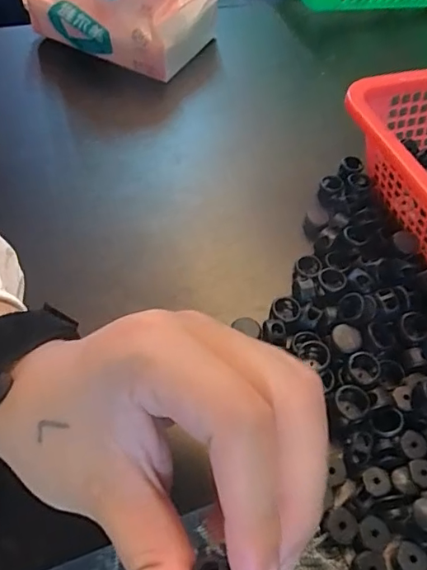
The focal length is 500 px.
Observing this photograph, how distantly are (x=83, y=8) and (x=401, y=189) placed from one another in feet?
0.976

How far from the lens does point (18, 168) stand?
36.2 cm

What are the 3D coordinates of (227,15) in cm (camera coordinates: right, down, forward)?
(1.4, -27.3, 48.2)

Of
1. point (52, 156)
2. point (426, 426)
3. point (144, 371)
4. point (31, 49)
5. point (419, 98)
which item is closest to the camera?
point (144, 371)

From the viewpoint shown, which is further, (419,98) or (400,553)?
(419,98)

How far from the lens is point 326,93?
412mm

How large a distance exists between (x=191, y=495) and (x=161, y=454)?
2.6cm

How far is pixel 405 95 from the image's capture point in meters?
0.309

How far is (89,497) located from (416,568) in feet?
0.459

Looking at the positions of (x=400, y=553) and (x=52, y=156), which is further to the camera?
(x=52, y=156)

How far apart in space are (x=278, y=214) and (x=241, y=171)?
5.0 cm

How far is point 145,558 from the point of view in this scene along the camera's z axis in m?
0.141

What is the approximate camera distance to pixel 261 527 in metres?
0.127

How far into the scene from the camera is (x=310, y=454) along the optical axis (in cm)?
14.0

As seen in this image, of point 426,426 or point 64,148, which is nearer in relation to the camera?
point 426,426

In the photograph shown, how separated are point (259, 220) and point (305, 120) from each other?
0.119 metres

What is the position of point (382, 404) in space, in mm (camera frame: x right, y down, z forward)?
(82, 57, 239)

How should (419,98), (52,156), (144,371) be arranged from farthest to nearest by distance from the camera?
(52,156), (419,98), (144,371)

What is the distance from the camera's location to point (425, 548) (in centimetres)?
21.1

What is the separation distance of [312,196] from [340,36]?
0.256 meters

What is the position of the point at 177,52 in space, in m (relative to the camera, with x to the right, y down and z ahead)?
(-0.029, -0.195, 0.403)

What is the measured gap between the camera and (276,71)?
0.433 meters

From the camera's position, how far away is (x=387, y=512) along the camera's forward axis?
0.217 metres
